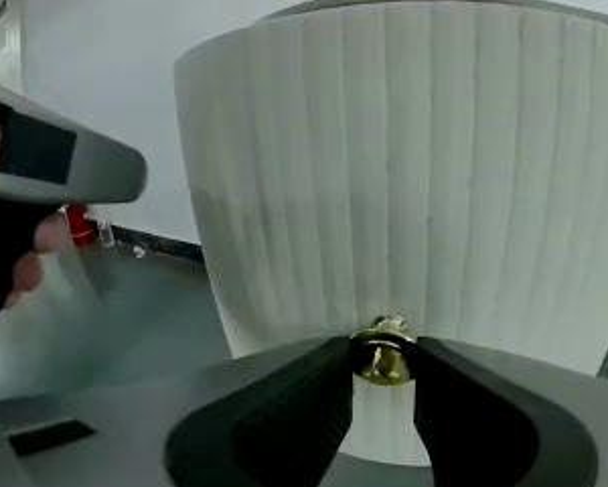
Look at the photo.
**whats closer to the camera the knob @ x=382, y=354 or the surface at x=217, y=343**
the knob @ x=382, y=354

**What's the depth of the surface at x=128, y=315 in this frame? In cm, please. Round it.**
114 cm

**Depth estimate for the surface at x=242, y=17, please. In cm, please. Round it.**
84 cm

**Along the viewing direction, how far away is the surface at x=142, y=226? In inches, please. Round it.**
60 in

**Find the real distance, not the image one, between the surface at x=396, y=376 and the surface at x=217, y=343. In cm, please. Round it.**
96 cm

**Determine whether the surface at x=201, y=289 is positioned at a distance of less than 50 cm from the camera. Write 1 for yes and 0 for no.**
0

